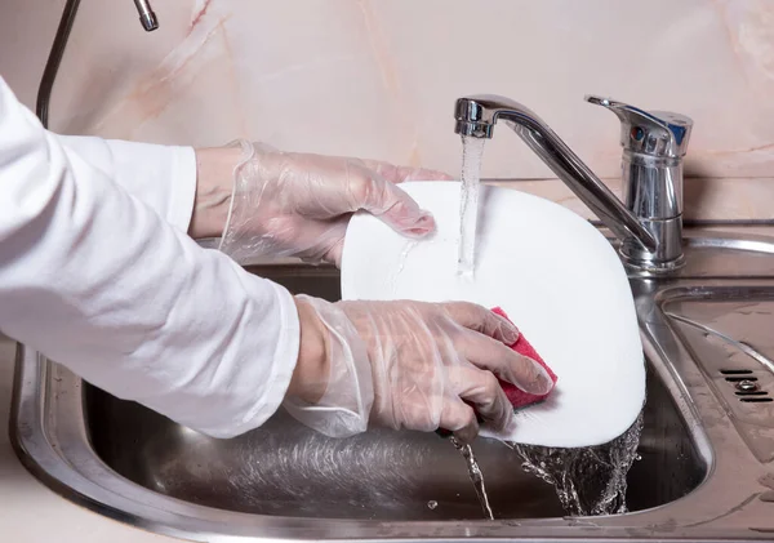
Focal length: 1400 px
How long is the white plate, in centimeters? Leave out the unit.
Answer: 26.6
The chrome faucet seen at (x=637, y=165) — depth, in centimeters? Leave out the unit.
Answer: 115.6
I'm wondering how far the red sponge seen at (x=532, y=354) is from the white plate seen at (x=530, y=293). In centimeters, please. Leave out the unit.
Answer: 10.2
